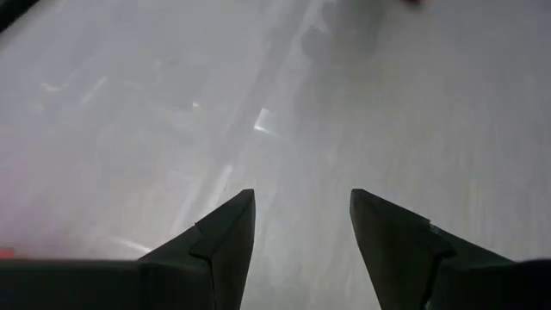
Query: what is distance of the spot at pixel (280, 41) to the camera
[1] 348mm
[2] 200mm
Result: 1
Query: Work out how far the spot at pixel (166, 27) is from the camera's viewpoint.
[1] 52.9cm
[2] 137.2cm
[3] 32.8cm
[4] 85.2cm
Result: 3
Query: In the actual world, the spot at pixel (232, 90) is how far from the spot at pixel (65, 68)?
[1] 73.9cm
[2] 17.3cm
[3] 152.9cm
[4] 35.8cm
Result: 2
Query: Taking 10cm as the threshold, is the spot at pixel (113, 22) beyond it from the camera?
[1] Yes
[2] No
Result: 1
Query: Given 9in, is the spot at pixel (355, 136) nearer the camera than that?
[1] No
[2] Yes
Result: 1
